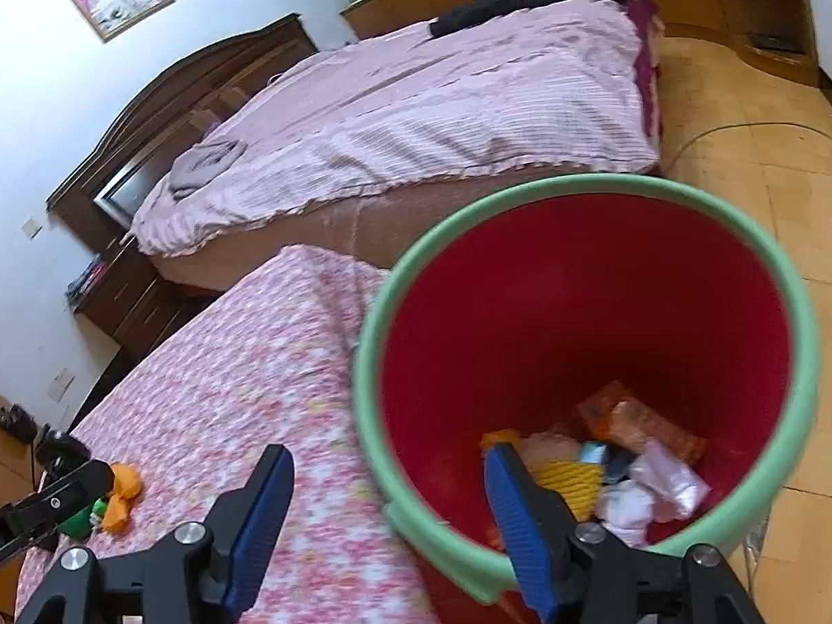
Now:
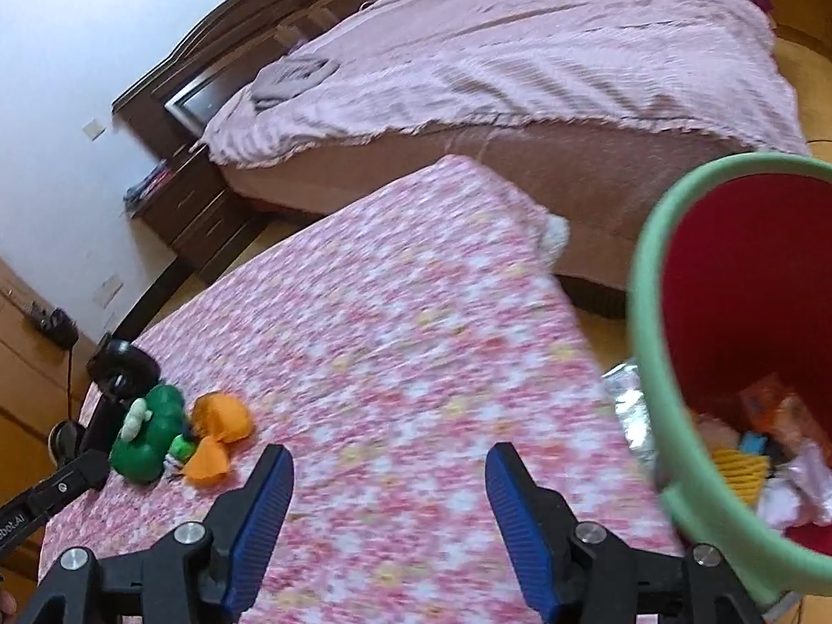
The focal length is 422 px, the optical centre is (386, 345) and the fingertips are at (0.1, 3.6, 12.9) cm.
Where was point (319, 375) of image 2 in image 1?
[181, 443]
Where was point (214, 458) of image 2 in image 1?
[118, 511]
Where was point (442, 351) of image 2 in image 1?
[246, 416]
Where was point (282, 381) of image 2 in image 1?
[161, 450]
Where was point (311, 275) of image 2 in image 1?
[184, 364]
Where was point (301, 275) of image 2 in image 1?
[178, 365]
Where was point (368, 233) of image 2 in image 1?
[222, 326]
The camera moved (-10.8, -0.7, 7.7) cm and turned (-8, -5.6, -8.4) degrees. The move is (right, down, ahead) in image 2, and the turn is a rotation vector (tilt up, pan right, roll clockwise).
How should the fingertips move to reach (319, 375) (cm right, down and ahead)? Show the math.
In image 1: (181, 443)
Lens distortion: too large to triangulate
Estimated depth ≈ 27.2 cm
Right of the camera = (x - centre x) * depth / focal length = (319 - 386) * 27.2 / 422 = -4.3 cm
Down from the camera = (y - centre y) * depth / focal length = (375 - 345) * 27.2 / 422 = 1.9 cm
From the fingertips = (right, down, depth) - fingertips = (-4.3, 1.9, 27.2) - (0.1, 3.6, 12.9) = (-4.4, -1.7, 14.3) cm
Is that point where the fingertips would close? no
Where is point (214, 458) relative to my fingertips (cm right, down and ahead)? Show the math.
In image 1: (118, 511)
Lens distortion: too large to triangulate
Estimated depth ≈ 25.1 cm
Right of the camera ≈ -11.2 cm
Down from the camera ≈ 7.3 cm
From the fingertips = (right, down, depth) - fingertips = (-11.2, 7.3, 25.1) - (0.1, 3.6, 12.9) = (-11.3, 3.7, 12.2) cm
Is that point where the fingertips would close? no
